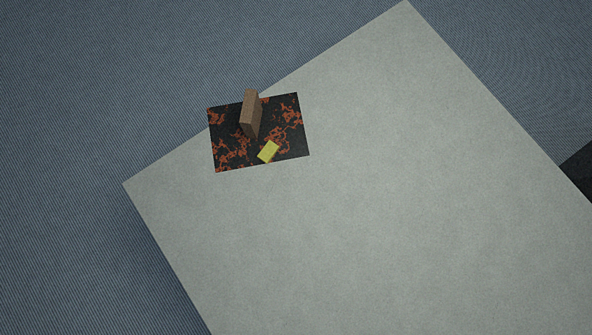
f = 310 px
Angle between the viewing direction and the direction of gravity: 12°
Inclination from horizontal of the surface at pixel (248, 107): 1°
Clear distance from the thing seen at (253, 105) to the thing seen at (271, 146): 3.6 centimeters
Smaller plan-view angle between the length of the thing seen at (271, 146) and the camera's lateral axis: 54°
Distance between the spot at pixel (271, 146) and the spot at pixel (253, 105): 15.1 centimeters
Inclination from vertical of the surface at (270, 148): 90°
